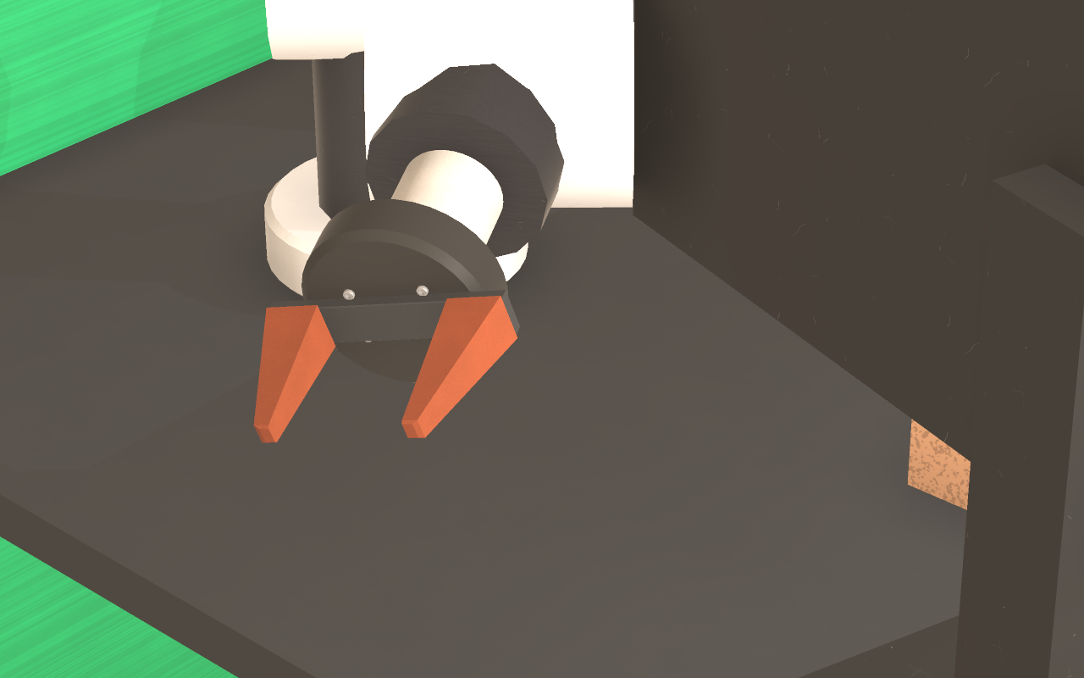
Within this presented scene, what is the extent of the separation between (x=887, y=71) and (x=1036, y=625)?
8.85 inches

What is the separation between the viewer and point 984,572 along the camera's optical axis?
118.8cm

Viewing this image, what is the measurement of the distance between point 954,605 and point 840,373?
206 millimetres

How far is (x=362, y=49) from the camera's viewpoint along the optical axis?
60.84 inches

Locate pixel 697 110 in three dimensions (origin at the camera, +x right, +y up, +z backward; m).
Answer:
(0.068, 0.100, -1.333)

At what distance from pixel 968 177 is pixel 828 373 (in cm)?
37.7

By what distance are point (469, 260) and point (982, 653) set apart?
260 mm

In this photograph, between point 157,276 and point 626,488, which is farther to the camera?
point 157,276

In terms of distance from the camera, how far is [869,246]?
48.97 inches

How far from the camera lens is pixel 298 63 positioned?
1.863m

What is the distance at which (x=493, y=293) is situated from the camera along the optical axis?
4.042ft

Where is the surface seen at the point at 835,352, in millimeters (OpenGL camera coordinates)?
(125, -6, -1289)

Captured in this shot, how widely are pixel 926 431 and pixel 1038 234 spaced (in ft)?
1.117

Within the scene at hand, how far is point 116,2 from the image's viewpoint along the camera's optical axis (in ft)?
5.764

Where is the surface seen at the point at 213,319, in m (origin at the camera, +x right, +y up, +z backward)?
(-0.172, 0.010, -1.591)

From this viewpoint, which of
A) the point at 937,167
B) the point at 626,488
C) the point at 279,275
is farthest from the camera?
the point at 279,275

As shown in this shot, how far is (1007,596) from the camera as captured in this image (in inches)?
46.39

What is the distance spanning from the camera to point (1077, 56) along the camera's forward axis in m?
1.093

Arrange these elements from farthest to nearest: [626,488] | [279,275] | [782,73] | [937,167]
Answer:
[279,275], [626,488], [782,73], [937,167]

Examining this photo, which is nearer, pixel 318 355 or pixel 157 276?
pixel 318 355

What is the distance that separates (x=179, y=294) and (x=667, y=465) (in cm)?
30.6

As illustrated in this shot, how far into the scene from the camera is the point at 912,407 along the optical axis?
4.096ft
